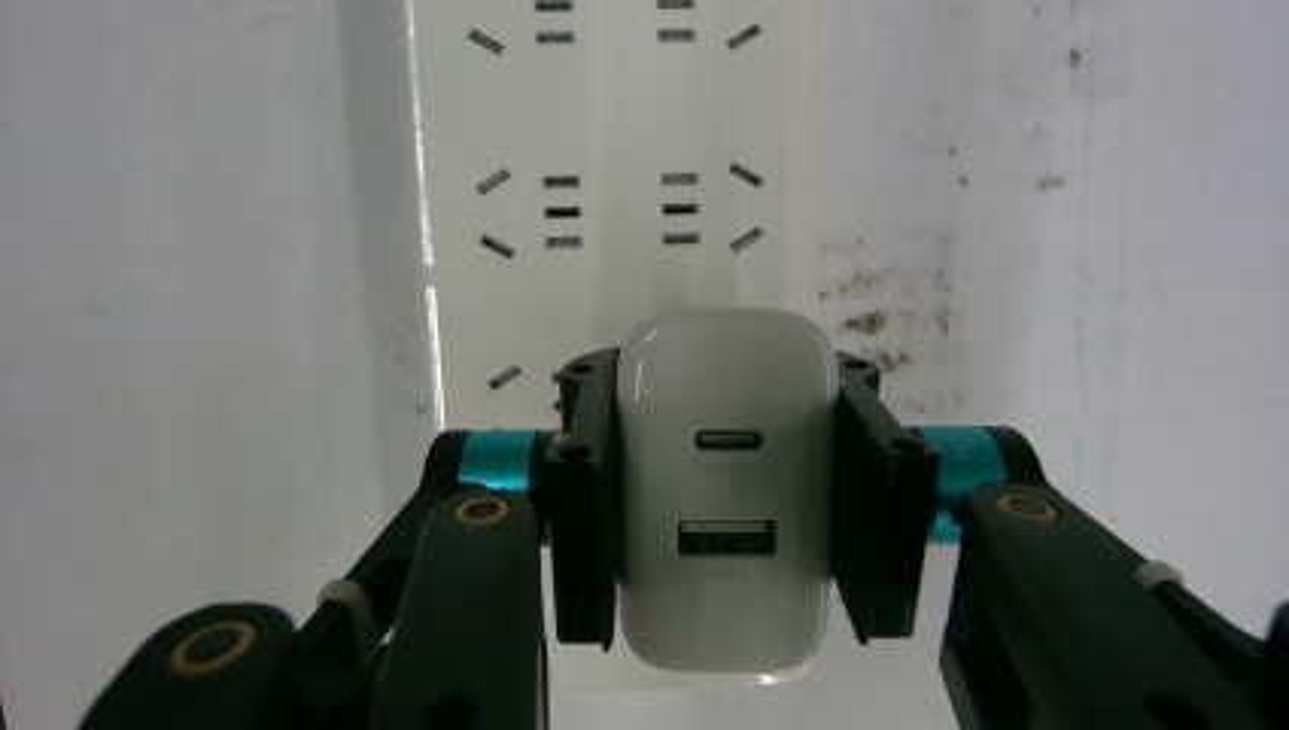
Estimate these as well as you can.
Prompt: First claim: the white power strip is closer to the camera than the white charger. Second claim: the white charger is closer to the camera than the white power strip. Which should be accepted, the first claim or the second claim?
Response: The second claim.

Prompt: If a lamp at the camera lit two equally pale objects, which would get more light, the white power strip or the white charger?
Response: The white charger.

